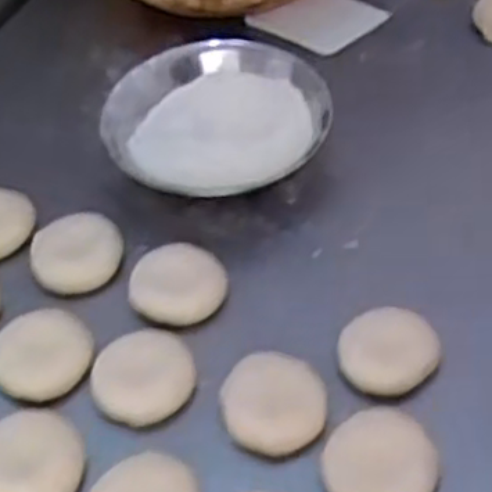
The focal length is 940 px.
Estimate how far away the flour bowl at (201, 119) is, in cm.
81.7
